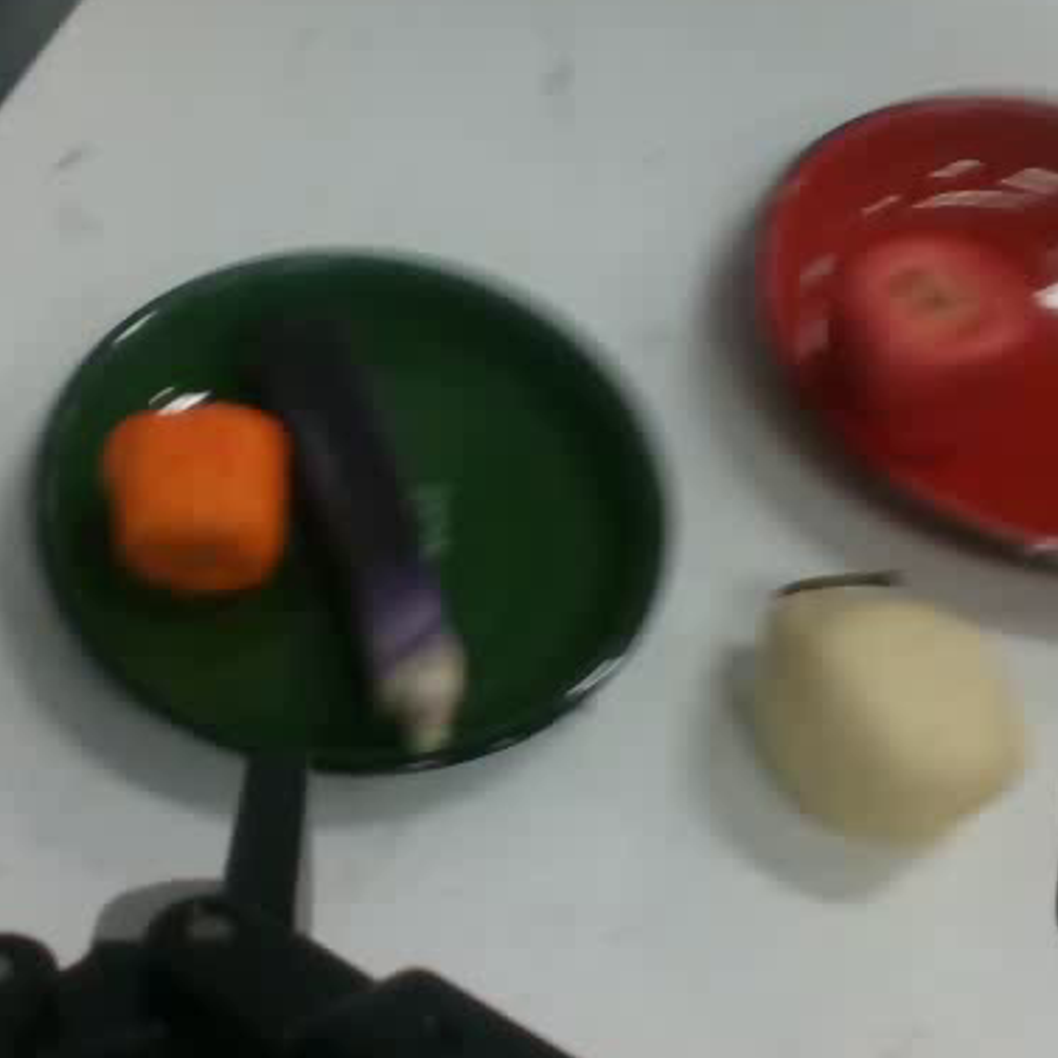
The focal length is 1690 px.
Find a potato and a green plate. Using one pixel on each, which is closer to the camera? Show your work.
Potato: at (888, 714), depth ~ 51.7 cm
Green plate: at (551, 500), depth ~ 60.9 cm
Compare the depths: 51.7 < 60.9
Closer: potato
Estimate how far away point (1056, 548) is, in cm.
58.8
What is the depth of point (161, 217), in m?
0.68
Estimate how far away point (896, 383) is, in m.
0.60
